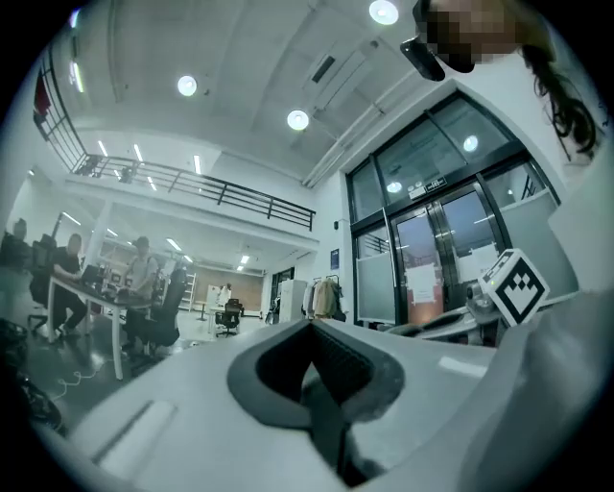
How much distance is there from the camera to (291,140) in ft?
12.514

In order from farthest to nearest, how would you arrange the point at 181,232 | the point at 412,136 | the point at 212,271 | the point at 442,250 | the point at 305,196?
the point at 212,271, the point at 305,196, the point at 181,232, the point at 412,136, the point at 442,250

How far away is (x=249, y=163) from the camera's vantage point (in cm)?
361.6

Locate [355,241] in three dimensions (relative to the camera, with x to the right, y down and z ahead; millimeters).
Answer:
(1010, -125, 2988)

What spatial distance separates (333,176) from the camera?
3.675 meters

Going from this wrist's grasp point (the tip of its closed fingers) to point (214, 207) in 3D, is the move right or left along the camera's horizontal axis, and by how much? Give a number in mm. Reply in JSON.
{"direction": "left", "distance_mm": 1898}

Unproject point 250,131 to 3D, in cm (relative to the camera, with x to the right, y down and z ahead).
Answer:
(-172.9, -352.1, 349.2)

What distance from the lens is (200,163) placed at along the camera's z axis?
13.296 feet

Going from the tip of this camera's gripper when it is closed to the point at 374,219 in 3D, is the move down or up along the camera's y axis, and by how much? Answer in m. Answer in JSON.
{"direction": "up", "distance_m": 0.580}

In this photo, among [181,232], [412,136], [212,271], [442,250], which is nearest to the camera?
[442,250]

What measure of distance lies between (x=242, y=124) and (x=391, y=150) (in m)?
4.168

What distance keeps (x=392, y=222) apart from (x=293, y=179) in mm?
3220

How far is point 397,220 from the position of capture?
2183 mm

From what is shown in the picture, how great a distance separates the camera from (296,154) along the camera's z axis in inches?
162.35

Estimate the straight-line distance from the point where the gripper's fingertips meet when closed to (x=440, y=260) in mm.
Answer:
2208

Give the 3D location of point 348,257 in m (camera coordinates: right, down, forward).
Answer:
(0.813, 0.191, 2.820)

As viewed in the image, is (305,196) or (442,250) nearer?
(442,250)

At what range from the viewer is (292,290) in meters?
3.552

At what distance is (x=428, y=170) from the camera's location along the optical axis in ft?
5.984

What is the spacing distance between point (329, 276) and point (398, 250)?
1.463 m

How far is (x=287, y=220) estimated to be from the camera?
11.937 ft

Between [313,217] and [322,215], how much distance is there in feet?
1.597

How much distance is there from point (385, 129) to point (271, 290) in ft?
23.847

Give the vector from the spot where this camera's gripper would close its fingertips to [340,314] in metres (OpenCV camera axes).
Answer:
(0.509, 1.034, 2.071)

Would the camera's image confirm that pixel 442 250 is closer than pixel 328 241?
Yes

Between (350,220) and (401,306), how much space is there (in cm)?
202.4

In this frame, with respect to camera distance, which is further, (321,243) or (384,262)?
(321,243)
